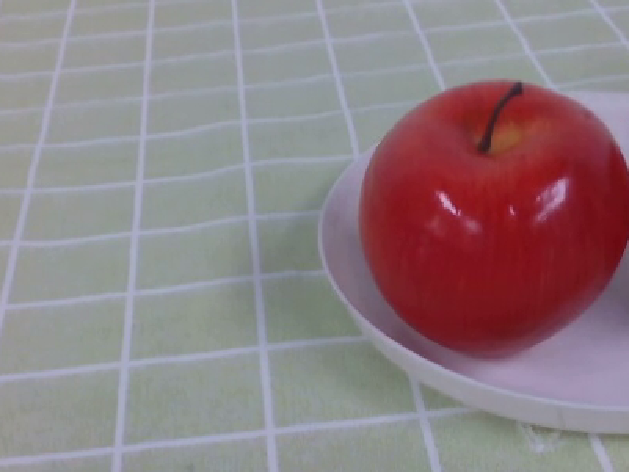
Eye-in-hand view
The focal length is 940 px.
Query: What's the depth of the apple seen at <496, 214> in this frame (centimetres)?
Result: 26.2 centimetres
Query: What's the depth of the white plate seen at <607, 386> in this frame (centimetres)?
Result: 29.6 centimetres
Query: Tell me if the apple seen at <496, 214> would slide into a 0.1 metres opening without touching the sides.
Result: Yes
